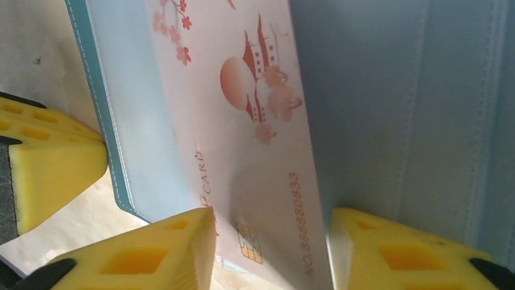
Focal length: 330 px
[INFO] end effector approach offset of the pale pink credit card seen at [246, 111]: 0.01m.
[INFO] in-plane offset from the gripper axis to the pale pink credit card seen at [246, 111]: Left 0.01m; up 0.03m.
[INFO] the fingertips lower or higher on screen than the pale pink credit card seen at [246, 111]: Lower.
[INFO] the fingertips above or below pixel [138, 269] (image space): Above.
